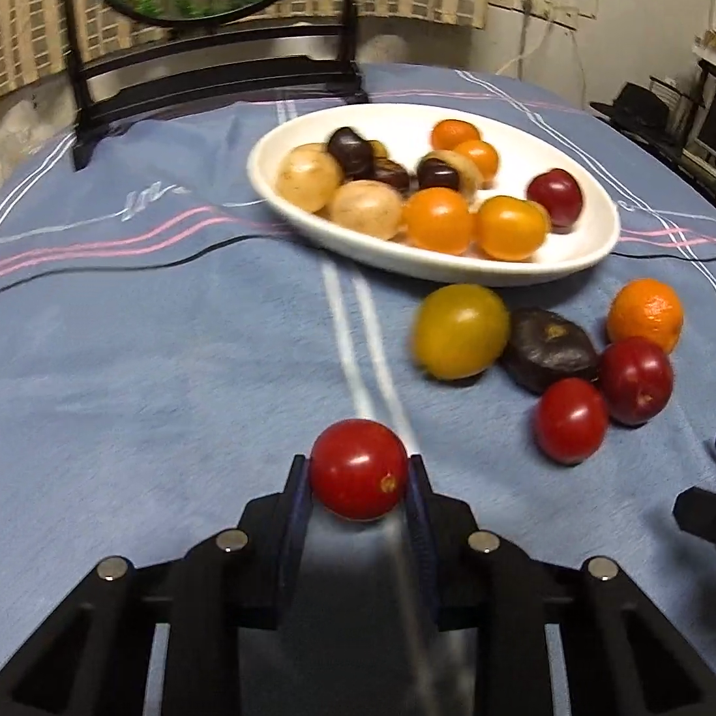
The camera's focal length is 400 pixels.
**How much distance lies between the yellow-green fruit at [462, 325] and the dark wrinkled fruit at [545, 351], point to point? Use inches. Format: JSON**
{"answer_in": 1.6}

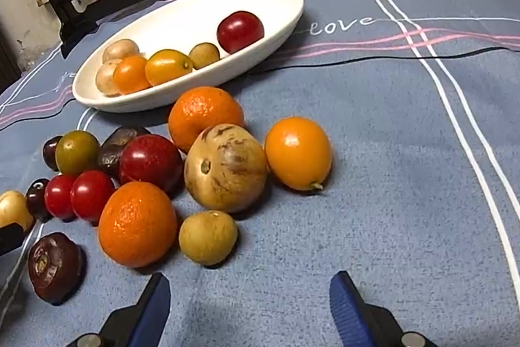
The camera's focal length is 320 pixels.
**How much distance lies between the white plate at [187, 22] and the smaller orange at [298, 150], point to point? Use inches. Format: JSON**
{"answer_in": 12.3}

